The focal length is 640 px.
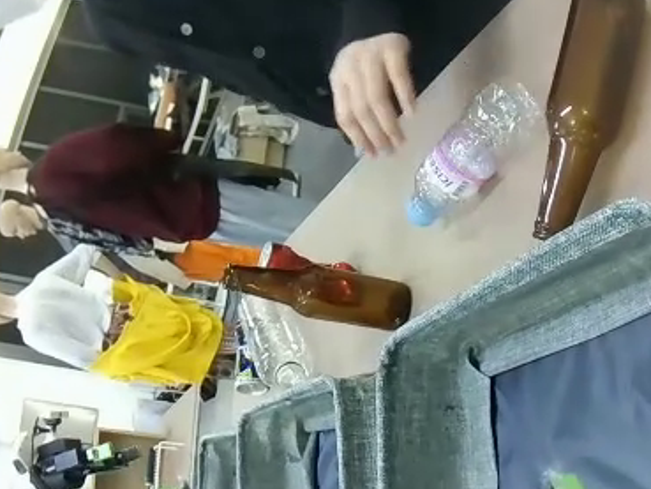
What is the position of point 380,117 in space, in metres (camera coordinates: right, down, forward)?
(0.051, -0.122, 0.599)

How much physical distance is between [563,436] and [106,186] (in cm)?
188.2

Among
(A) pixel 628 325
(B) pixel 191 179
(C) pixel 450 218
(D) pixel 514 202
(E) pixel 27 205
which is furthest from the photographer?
(E) pixel 27 205

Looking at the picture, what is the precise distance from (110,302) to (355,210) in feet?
6.909

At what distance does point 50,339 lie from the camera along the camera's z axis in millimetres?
2490

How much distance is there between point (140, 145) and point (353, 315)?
162.1cm

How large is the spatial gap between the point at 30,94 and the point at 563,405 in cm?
671.8

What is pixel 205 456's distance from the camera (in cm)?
107.5

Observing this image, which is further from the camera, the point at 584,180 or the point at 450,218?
the point at 450,218

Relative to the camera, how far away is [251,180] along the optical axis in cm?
220.4

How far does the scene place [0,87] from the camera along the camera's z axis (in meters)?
5.830

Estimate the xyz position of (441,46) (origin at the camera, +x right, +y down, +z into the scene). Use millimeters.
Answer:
(152, -267, 817)

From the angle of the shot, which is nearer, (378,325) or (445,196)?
(445,196)

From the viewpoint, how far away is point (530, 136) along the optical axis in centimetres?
51.8

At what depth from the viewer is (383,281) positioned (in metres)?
0.667

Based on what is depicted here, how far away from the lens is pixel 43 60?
6.210 m

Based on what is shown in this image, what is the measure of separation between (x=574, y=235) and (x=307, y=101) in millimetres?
624

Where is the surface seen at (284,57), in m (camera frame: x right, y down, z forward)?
(-0.054, -0.249, 0.819)

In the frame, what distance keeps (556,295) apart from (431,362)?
14.4cm

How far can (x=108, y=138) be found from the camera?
6.633ft

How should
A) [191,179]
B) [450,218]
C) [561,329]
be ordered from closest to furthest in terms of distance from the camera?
1. [561,329]
2. [450,218]
3. [191,179]

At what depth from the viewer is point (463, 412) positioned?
49.8cm

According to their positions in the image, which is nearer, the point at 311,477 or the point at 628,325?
the point at 628,325
